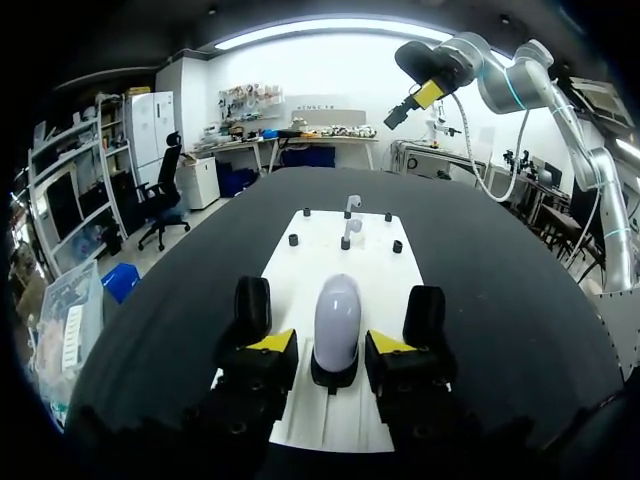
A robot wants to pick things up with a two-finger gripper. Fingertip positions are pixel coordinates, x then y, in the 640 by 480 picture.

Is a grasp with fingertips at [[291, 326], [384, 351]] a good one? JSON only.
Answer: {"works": true}

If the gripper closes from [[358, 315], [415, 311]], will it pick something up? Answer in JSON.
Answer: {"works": false, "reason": "finger_hits_object"}

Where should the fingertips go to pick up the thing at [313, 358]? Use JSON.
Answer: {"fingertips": [[295, 334], [375, 331]]}

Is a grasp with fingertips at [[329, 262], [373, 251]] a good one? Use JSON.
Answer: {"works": false, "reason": "misses"}

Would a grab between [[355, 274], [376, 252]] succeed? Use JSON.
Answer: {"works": false, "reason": "misses"}

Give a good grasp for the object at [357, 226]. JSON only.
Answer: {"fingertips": [[329, 244], [370, 239]]}

